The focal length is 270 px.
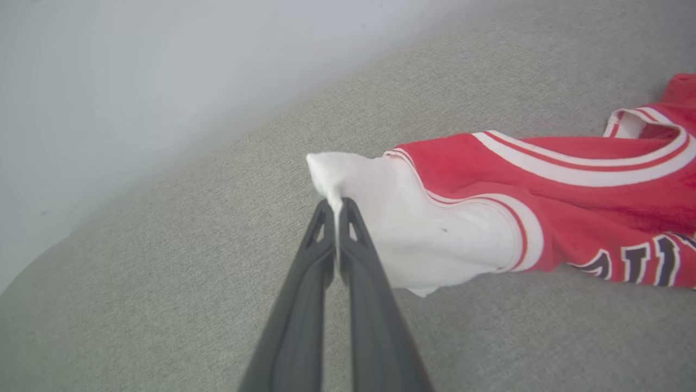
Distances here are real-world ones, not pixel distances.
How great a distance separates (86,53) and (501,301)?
1.656ft

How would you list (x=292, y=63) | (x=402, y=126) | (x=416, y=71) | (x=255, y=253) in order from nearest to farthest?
(x=255, y=253) < (x=402, y=126) < (x=416, y=71) < (x=292, y=63)

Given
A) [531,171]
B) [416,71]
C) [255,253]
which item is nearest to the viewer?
[531,171]

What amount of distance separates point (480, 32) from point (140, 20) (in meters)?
0.417

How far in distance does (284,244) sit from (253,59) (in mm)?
332

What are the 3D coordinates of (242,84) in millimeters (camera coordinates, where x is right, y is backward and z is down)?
(-167, -439, -171)

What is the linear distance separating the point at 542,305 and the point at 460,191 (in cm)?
8.9

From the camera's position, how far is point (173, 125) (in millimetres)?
434

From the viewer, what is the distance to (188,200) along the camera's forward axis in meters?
0.271

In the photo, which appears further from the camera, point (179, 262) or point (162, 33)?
point (162, 33)

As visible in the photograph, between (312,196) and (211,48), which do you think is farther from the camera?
(211,48)

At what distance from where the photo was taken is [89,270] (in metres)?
0.255

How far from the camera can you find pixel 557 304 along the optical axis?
162mm

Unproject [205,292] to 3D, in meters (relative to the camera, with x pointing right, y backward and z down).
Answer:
(-0.111, -0.213, 0.085)

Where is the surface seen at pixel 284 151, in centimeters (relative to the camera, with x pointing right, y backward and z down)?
(-6.1, -27.7, -3.8)

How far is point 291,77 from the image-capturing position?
47.2 centimetres

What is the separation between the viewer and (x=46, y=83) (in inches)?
12.37

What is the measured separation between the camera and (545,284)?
0.552 ft

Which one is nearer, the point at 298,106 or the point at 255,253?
the point at 255,253

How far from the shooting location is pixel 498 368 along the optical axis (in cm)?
15.3

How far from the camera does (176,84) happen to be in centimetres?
39.2

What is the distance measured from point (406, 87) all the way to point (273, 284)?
23.6cm

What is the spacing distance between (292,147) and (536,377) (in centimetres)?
25.9
